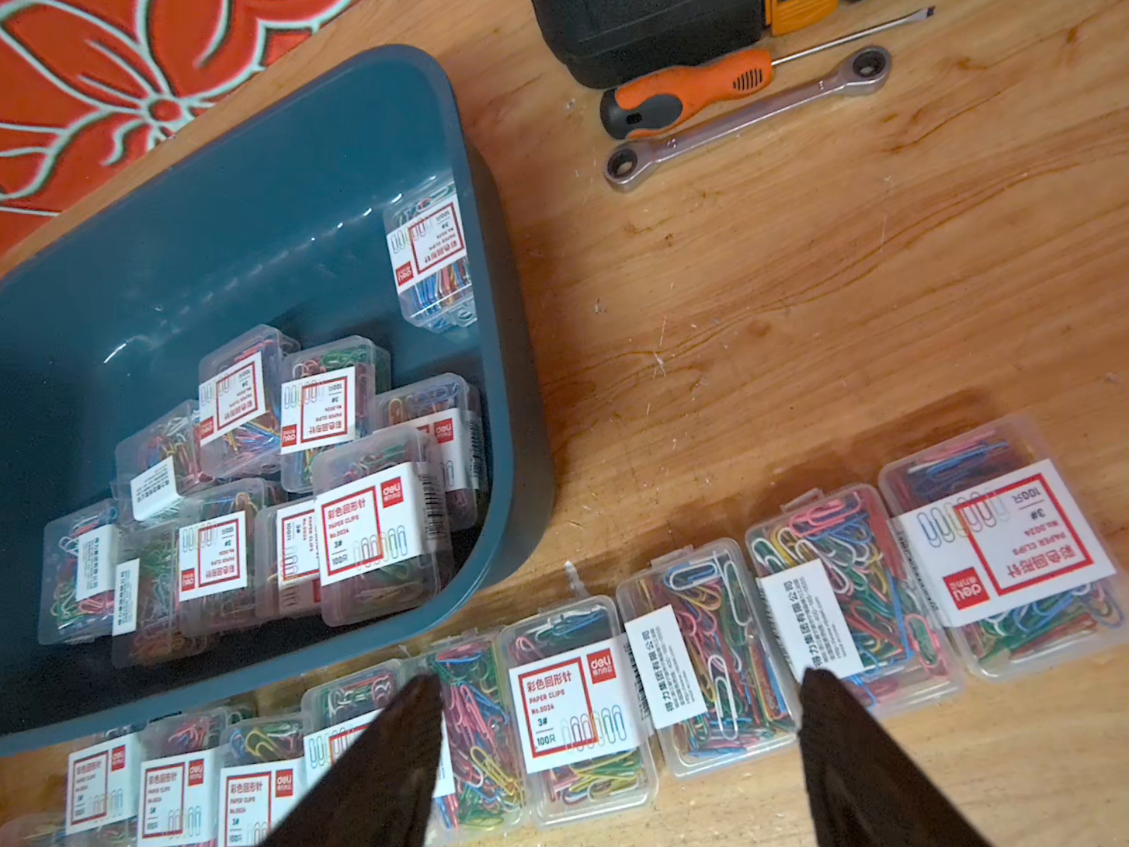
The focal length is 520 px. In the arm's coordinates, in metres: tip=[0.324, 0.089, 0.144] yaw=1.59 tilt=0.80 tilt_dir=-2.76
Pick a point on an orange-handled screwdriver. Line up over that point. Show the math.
Orange-handled screwdriver: at (689, 85)
Spot straight below the gripper: (725, 629)
Offset right in the image ≈ -0.007 m
Offset up in the image ≈ 0.227 m
Image right, in the arm's axes = (cos(yaw), sin(yaw)) = (cos(1.59), sin(1.59)) = (-0.019, 1.000)
Image up, in the arm's axes = (-sin(yaw), cos(yaw)) = (-1.000, -0.019)
Move = offset right × image right + offset up × image up = -0.007 × (-0.019, 1.000) + 0.227 × (-1.000, -0.019) = (-0.227, -0.011) m
Goal = tip + move = (0.324, 0.089) + (-0.227, -0.011) = (0.097, 0.078) m
Distance to move = √((-0.227)² + (-0.011)²) = 0.227 m
Lined up already (within 0.02 m)? 0.227 ≥ 0.02, so no
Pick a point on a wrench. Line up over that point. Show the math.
Wrench: at (748, 113)
Spot straight below the gripper: (725, 629)
Offset right in the image ≈ 0.018 m
Offset up in the image ≈ 0.219 m
Image right, in the arm's axes = (cos(yaw), sin(yaw)) = (cos(1.59), sin(1.59)) = (-0.019, 1.000)
Image up, in the arm's axes = (-sin(yaw), cos(yaw)) = (-1.000, -0.019)
Move = offset right × image right + offset up × image up = 0.018 × (-0.019, 1.000) + 0.219 × (-1.000, -0.019) = (-0.219, 0.014) m
Goal = tip + move = (0.324, 0.089) + (-0.219, 0.014) = (0.105, 0.103) m
Distance to move = √((-0.219)² + 0.014²) = 0.219 m
Lined up already (within 0.02 m)? 0.219 ≥ 0.02, so no
